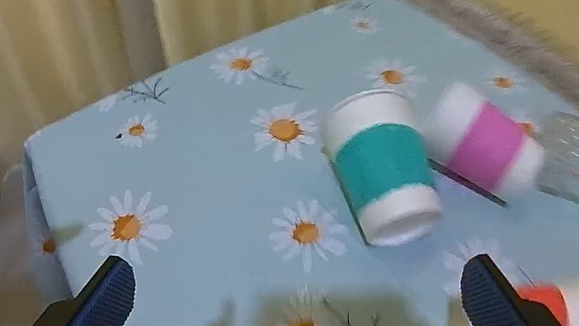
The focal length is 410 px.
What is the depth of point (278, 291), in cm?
25.4
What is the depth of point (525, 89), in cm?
40.7
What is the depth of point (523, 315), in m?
0.077
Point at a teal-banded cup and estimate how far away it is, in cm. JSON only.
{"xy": [374, 147], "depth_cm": 26.0}
